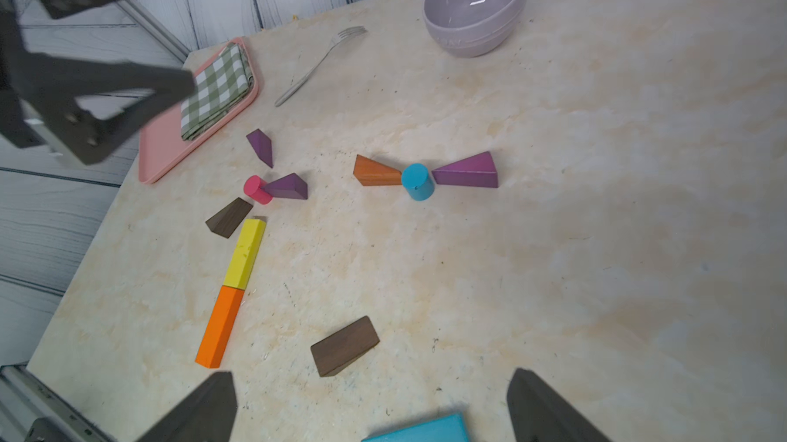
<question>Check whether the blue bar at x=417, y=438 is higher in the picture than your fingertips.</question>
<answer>No</answer>
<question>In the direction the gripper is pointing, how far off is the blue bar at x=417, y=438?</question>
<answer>7.0 cm</answer>
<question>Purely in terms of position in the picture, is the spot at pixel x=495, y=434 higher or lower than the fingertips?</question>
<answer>Lower</answer>
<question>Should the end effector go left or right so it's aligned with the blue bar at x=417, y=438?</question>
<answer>Right</answer>
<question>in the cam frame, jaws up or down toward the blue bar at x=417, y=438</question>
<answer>Down</answer>
